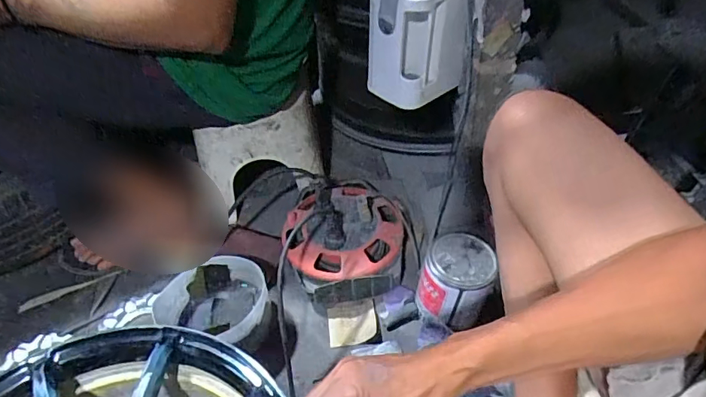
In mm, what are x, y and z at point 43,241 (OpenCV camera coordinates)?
(-535, 75, 834)

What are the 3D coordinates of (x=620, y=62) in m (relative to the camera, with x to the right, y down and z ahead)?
(0.642, -0.328, 1.159)

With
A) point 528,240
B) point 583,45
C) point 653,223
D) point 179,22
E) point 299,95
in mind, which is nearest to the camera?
point 653,223

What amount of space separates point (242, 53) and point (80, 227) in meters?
0.623

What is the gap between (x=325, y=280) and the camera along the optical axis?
2.438ft

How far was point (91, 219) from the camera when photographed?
1.020 metres

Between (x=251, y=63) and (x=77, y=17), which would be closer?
(x=77, y=17)

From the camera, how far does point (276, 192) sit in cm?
93.4

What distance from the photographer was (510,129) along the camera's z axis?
0.495m

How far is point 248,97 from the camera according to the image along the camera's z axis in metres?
0.716

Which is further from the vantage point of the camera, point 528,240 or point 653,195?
point 528,240

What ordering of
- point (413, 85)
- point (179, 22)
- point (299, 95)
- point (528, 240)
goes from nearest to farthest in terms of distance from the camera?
point (528, 240) < point (179, 22) < point (413, 85) < point (299, 95)

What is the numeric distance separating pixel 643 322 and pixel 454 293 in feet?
1.114

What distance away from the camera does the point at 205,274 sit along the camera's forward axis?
76.3 cm

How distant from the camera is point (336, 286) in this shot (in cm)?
74.5

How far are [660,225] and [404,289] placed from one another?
428mm

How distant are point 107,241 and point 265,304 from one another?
56.9 cm

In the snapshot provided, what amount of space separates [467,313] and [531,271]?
0.250 metres

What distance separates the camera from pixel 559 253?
0.460 metres

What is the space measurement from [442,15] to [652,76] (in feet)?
2.806

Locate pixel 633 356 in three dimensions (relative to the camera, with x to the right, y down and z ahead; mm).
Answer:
(212, 120, 366)

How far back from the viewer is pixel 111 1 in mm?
547

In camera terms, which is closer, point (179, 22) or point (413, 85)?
point (179, 22)
